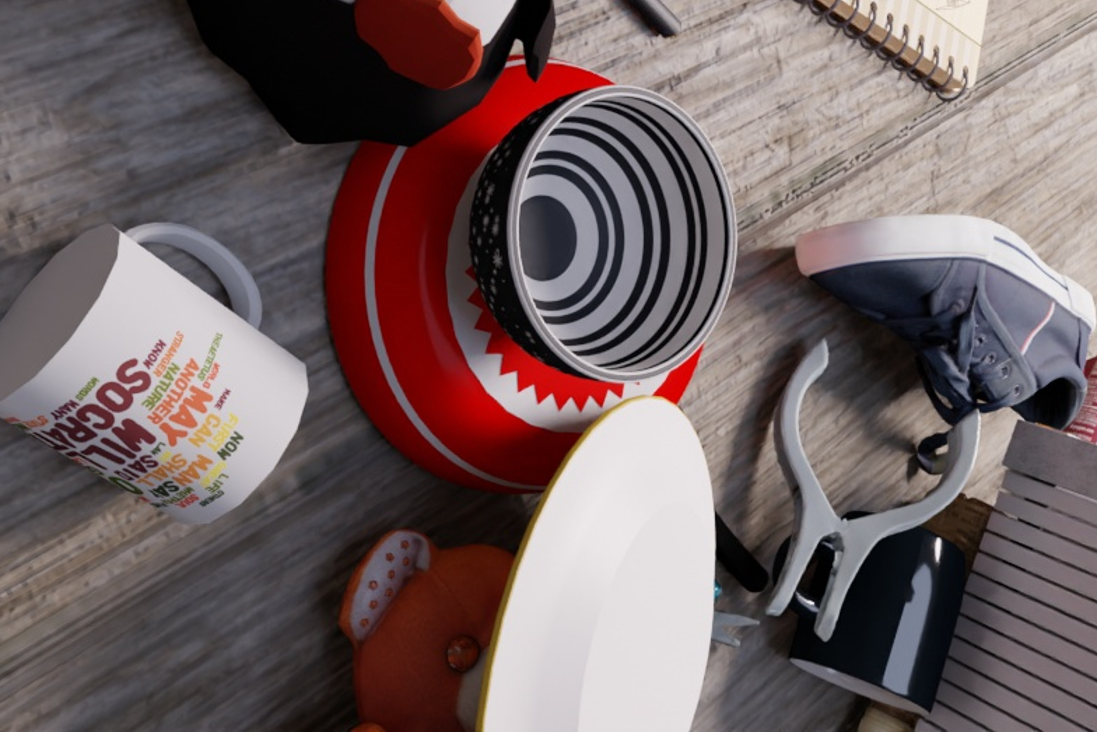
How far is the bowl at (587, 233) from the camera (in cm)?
54.0
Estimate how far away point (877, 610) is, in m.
0.711
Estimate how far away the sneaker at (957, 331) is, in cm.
79.2
